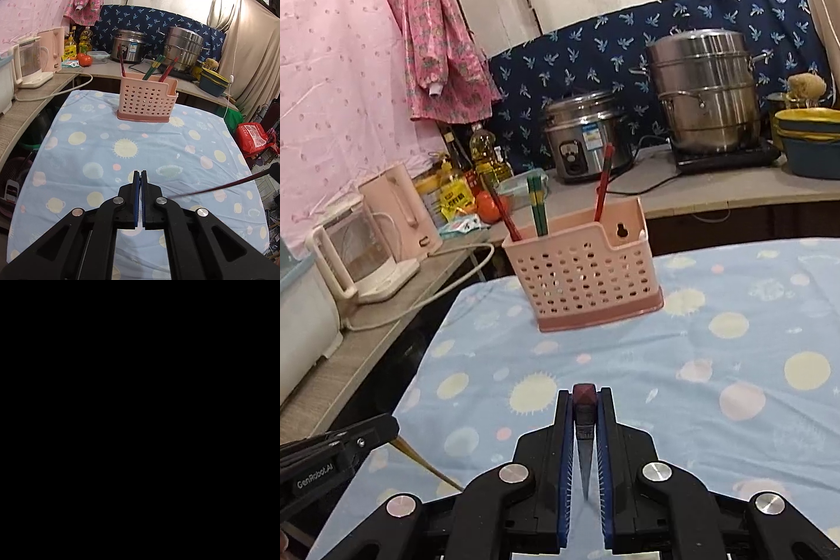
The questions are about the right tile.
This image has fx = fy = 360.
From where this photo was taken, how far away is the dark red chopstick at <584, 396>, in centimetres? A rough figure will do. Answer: about 12 cm
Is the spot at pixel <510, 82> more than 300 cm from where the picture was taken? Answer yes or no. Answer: no
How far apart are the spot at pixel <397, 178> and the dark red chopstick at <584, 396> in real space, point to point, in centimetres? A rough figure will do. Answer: about 79 cm
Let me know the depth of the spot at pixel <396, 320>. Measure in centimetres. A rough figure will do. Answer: about 60 cm
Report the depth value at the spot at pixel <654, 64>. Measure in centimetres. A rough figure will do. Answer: about 80 cm
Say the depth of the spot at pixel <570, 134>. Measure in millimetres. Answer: about 992 mm
